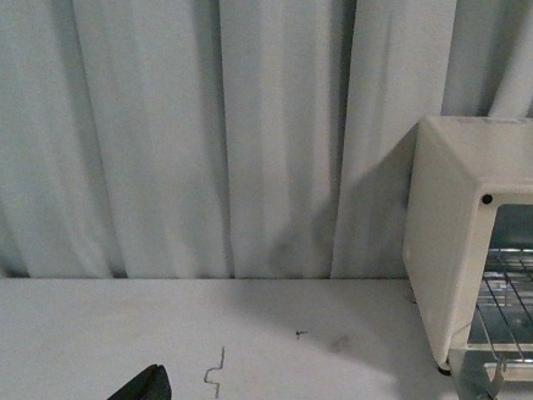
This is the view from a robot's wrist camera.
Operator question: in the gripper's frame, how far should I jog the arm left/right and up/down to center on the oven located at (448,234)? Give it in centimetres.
Right 10.6 cm, then down 11.3 cm

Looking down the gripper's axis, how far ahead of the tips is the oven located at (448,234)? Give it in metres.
0.293 m

